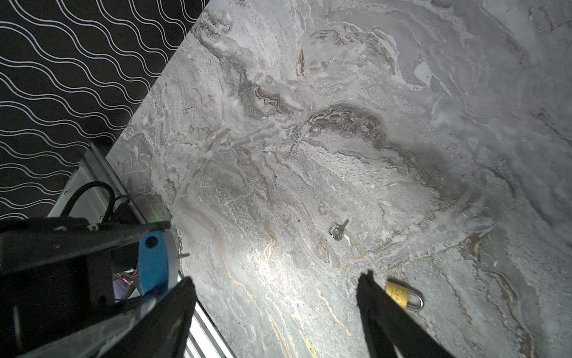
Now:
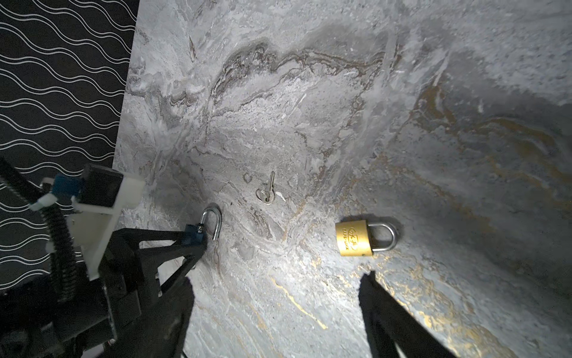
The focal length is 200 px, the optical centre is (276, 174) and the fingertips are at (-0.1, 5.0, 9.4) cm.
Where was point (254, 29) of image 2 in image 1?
[373, 101]
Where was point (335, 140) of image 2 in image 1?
[405, 228]
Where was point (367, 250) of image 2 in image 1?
[404, 306]
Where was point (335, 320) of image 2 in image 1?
[359, 334]
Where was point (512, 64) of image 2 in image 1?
[519, 252]
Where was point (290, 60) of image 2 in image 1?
[394, 150]
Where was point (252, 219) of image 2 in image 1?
[315, 243]
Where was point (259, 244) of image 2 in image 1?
[315, 262]
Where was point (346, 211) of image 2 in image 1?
[394, 275]
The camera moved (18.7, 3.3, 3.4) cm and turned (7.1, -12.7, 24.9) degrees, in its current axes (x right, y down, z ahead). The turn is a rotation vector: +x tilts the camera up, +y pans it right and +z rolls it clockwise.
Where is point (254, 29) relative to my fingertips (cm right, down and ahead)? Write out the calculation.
Same point in image 1: (373, 101)
Lens distortion: small
Corrected for the turn = (373, 101) rotated by (-7.1, 12.7, -24.9) degrees = (387, 75)
Disparity in x = 387 - 254 = 133 px
Pixels from centre = 387 - 276 = 111 px
Depth = (focal length × move right - pixels from centre × move ahead) / disparity = (200 × 18.7 - 111 × 3.4) / 133 = (3740 - 377.4) / 133 = 3362.6 / 133 = 25.3 cm
Right of the camera ≈ -2.7 cm
Down from the camera ≈ -17.1 cm
From the fingertips = (right, down, depth) - fingertips = (-2.7, -17.1, 25.3) - (-0.1, 5.0, 9.4) = (-2.6, -22.1, 15.9) cm
Between the fingers? no
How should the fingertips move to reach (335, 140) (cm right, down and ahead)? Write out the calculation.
Same point in image 1: (405, 228)
Lens distortion: small
Corrected for the turn = (405, 228) rotated by (-7.1, 12.7, -24.9) degrees = (504, 183)
Disparity in x = 504 - 335 = 169 px
Pixels from centre = 504 - 276 = 228 px
Depth = (focal length × move right - pixels from centre × move ahead) / disparity = (200 × 18.7 - 228 × 3.4) / 169 = (3740 - 775.2) / 169 = 2964.8 / 169 = 17.5 cm
Right of the camera ≈ 5.2 cm
Down from the camera ≈ -2.7 cm
From the fingertips = (right, down, depth) - fingertips = (5.2, -2.7, 17.5) - (-0.1, 5.0, 9.4) = (5.3, -7.7, 8.1) cm
Between the fingers? no
